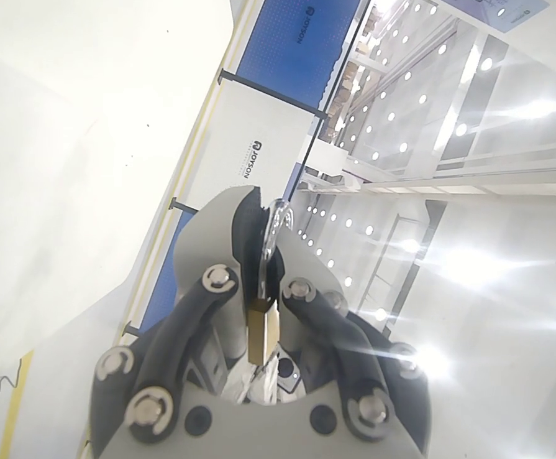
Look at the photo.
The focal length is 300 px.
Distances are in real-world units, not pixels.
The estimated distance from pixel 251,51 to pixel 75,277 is 3.135 meters.
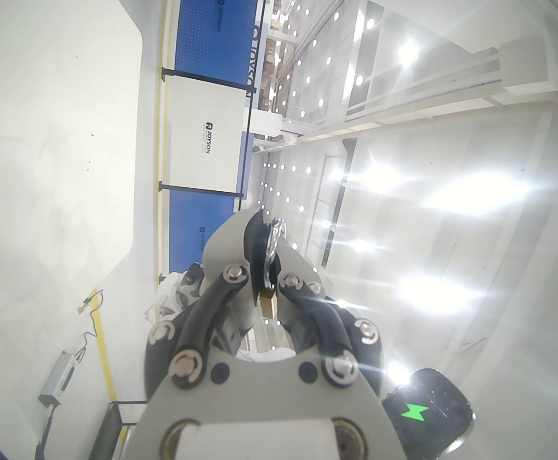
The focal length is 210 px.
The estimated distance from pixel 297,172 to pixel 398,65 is 3.876 meters.
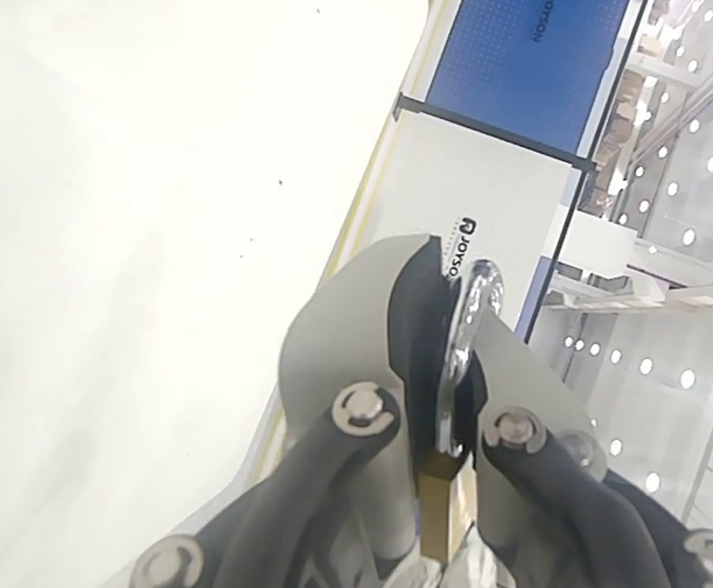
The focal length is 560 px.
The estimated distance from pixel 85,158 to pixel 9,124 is 0.042 meters.
